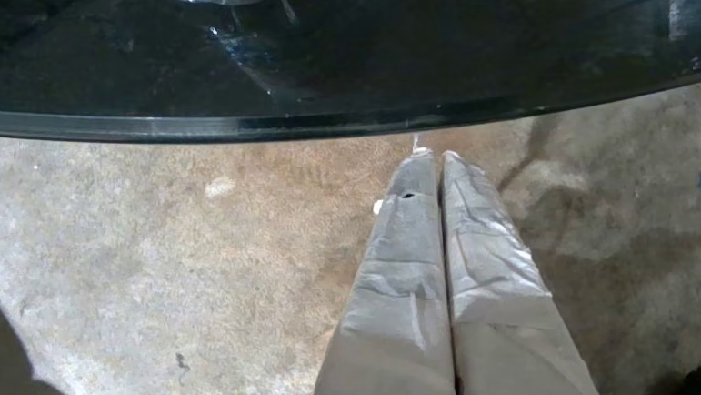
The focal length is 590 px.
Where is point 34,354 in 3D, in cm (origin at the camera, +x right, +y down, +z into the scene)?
(-30.2, 15.0, 57.6)

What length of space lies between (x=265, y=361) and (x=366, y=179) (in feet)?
0.653

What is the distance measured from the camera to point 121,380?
0.573m

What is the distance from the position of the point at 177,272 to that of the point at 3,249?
6.59 inches

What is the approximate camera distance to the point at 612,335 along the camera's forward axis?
1.822 feet

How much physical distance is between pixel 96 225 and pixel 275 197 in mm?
172

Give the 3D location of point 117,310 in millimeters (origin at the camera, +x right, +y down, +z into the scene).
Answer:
(-222, 108, 572)

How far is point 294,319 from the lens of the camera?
56.6 centimetres

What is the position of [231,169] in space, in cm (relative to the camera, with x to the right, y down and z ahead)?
(-11.2, -2.6, 56.6)

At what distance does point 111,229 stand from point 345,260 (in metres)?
0.225

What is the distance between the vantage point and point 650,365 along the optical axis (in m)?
0.555

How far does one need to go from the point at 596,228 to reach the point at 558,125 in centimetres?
10.6

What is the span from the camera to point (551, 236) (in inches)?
21.86

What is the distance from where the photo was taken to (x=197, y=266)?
568mm

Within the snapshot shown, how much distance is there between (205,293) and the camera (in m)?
0.569

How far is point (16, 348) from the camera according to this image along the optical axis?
0.576 m

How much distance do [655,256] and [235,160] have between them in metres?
0.414

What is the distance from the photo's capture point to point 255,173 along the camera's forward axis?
0.565 meters
